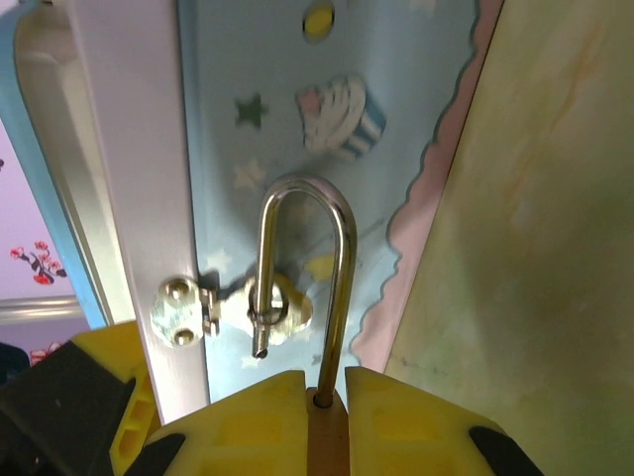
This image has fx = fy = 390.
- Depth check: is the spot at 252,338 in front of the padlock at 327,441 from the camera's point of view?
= No.
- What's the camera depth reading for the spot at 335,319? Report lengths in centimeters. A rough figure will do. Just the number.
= 8
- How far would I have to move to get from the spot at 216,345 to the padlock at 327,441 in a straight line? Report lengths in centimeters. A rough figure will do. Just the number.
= 4
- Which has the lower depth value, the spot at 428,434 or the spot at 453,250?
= spot at 428,434
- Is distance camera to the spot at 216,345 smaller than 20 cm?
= Yes.
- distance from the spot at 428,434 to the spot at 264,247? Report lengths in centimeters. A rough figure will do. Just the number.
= 5
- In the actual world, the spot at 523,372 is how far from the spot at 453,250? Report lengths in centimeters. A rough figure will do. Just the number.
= 3
